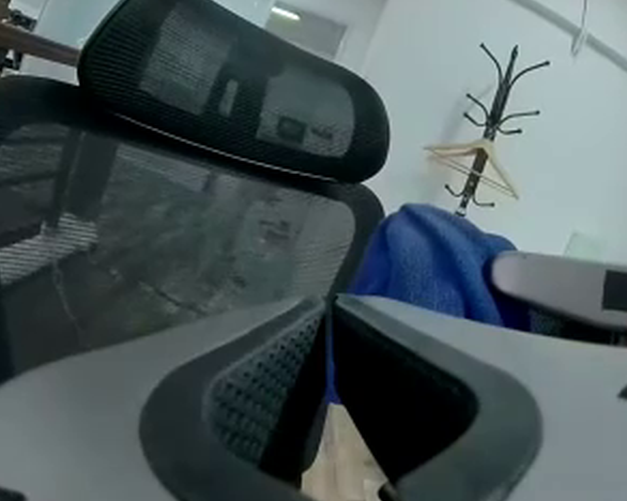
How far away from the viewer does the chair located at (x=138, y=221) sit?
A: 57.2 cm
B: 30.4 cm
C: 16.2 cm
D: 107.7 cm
B

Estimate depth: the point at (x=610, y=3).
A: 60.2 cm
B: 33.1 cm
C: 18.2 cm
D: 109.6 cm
D

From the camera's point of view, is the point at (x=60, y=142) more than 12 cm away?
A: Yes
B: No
A

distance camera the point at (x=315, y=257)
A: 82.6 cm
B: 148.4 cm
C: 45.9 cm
C

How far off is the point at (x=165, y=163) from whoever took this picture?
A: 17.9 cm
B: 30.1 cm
B

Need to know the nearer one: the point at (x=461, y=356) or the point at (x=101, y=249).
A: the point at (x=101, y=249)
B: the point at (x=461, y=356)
B

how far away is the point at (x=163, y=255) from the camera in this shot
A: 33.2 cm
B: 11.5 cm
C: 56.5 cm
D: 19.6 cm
A

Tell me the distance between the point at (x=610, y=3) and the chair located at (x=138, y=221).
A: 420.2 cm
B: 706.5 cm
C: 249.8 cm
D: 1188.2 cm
C

